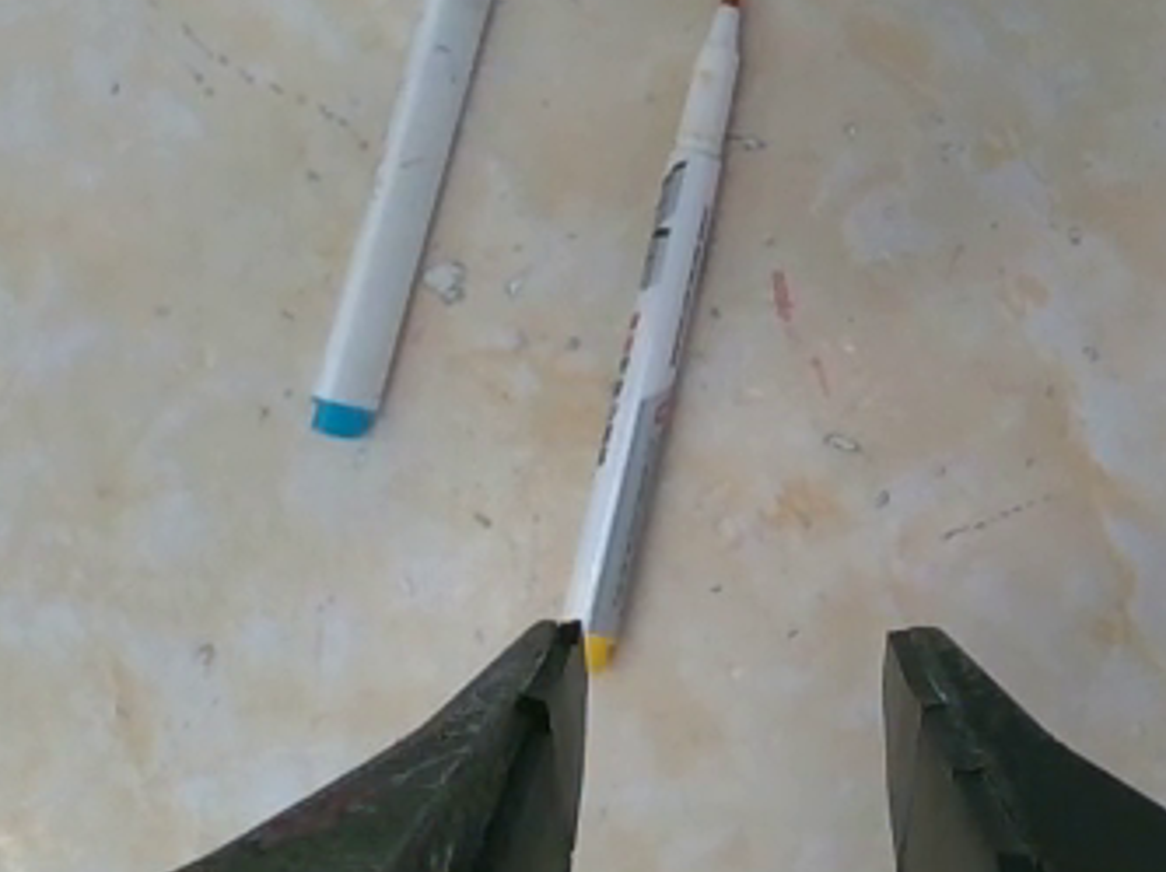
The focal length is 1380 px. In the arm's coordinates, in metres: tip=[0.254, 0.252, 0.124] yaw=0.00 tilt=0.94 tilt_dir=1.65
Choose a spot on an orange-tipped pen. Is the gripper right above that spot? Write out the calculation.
Orange-tipped pen: at (660, 327)
Where the gripper would land: (816, 604)
Offset right in the image ≈ -0.029 m
Offset up in the image ≈ 0.052 m
Image right, in the arm's axes = (cos(yaw), sin(yaw)) = (cos(0.00), sin(0.00)) = (1.000, 0.000)
Image up, in the arm's axes = (-sin(yaw), cos(yaw)) = (0.000, 1.000)
Move = offset right × image right + offset up × image up = -0.029 × (1.000, 0.000) + 0.052 × (0.000, 1.000) = (-0.029, 0.052) m
Goal = tip + move = (0.254, 0.252) + (-0.029, 0.052) = (0.225, 0.304) m
Distance to move = √((-0.029)² + 0.052²) = 0.060 m
Lined up (within 0.02 m)? 0.060 ≥ 0.02, so no
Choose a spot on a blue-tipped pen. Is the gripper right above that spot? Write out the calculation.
Blue-tipped pen: at (407, 173)
Where the gripper would land: (816, 604)
Offset right in the image ≈ -0.079 m
Offset up in the image ≈ 0.083 m
Image right, in the arm's axes = (cos(yaw), sin(yaw)) = (cos(0.00), sin(0.00)) = (1.000, 0.000)
Image up, in the arm's axes = (-sin(yaw), cos(yaw)) = (0.000, 1.000)
Move = offset right × image right + offset up × image up = -0.079 × (1.000, 0.000) + 0.083 × (0.000, 1.000) = (-0.079, 0.083) m
Goal = tip + move = (0.254, 0.252) + (-0.079, 0.083) = (0.175, 0.335) m
Distance to move = √((-0.079)² + 0.083²) = 0.115 m
Lined up (within 0.02 m)? 0.115 ≥ 0.02, so no
